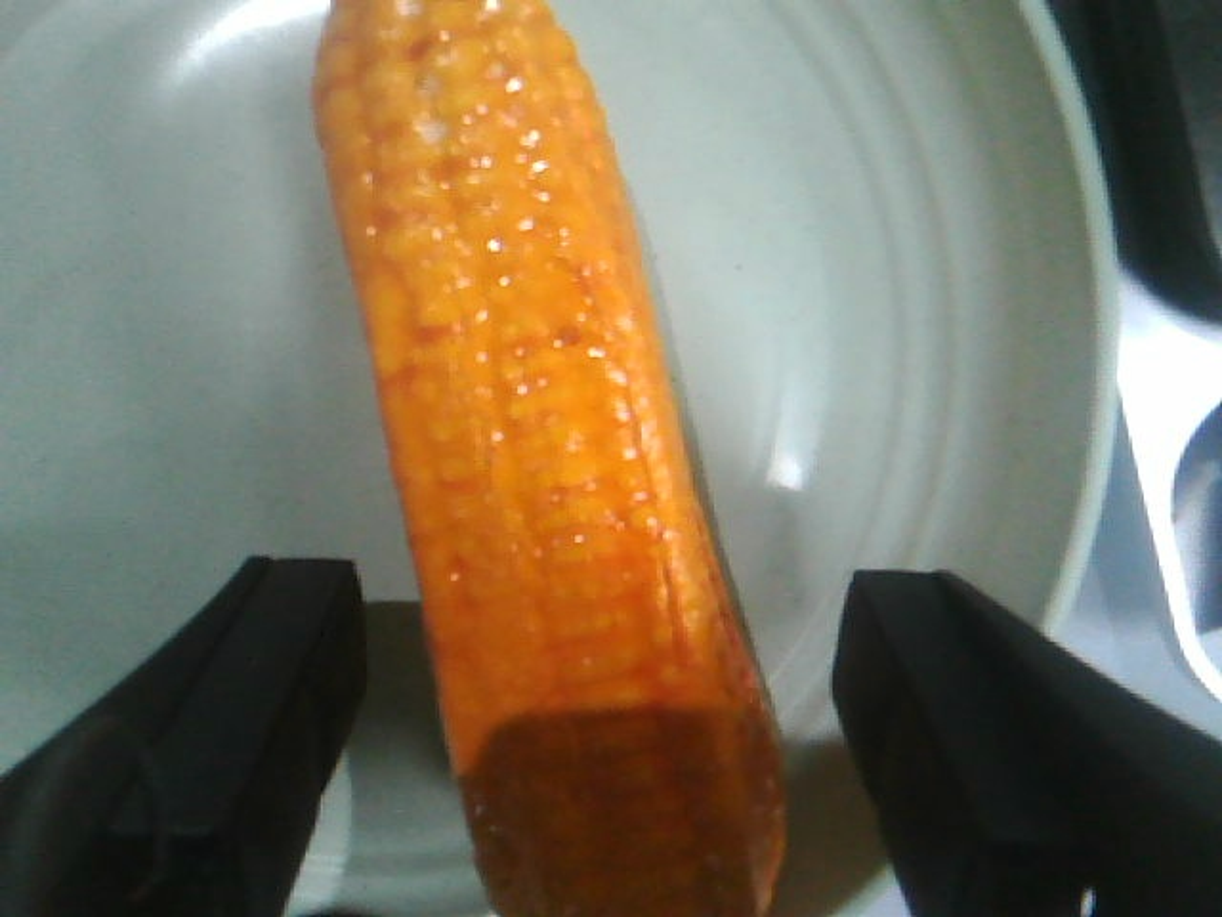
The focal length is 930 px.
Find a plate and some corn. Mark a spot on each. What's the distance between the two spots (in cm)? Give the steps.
Plate: at (867, 191), depth ≈ 13.9 cm
Corn: at (608, 717), depth ≈ 9.6 cm
Gap in the image plane ≈ 7.4 cm
Depth gap = 13.9 - 9.6 = 4.3 cm
Total distance = sqrt(gap in the image plane^2 + depth gap^2) = sqrt(7.4^2 + 4.3^2) = 8.6 cm
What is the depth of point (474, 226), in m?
0.101
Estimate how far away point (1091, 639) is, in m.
0.148
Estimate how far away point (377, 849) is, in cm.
13.8
